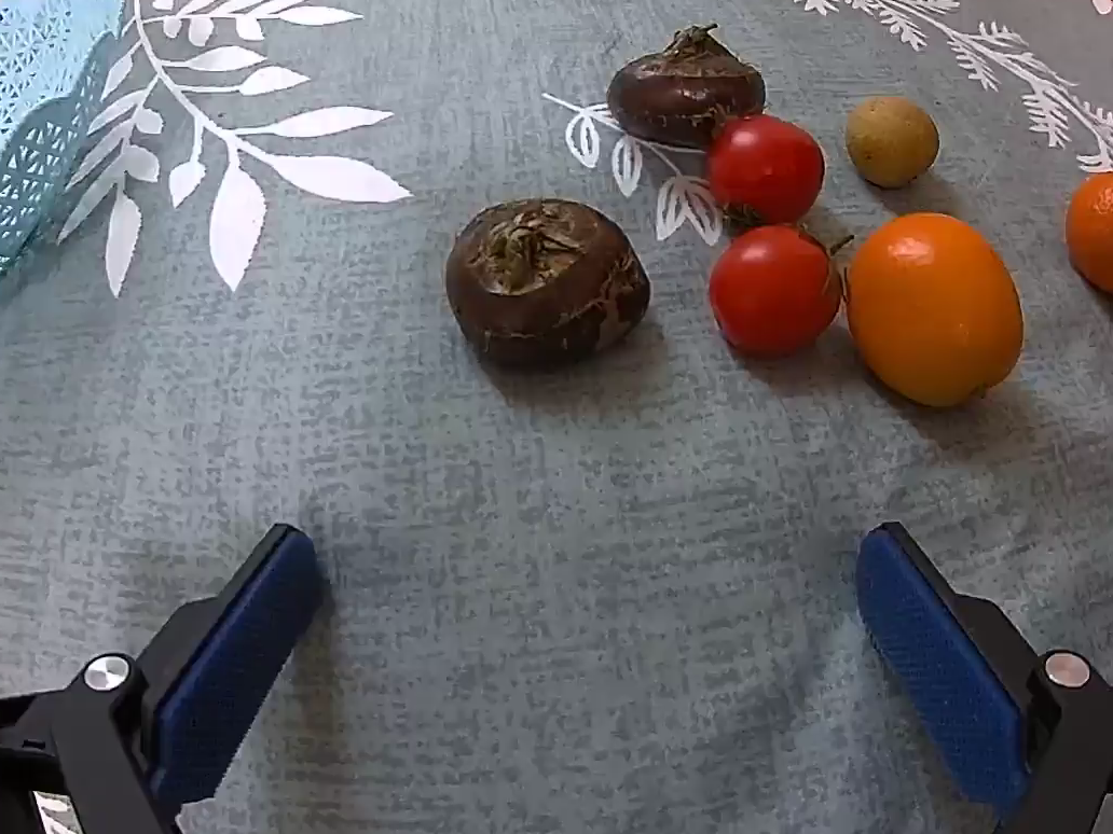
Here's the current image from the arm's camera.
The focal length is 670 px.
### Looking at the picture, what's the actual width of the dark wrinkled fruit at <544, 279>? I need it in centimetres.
3.7 centimeters.

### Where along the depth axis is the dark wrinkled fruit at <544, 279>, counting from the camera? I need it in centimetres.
12.4 centimeters.

